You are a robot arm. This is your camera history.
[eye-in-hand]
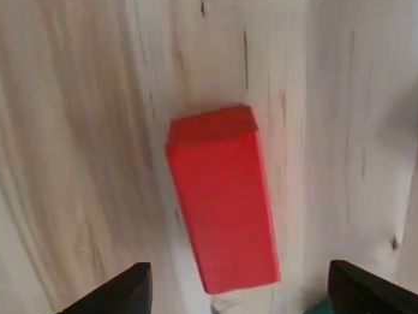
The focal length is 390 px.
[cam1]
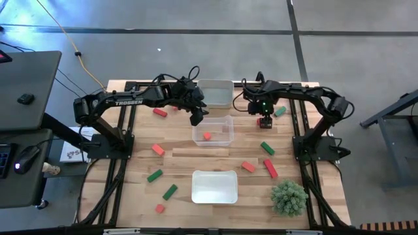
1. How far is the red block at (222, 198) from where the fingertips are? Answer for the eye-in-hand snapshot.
3.1 centimeters
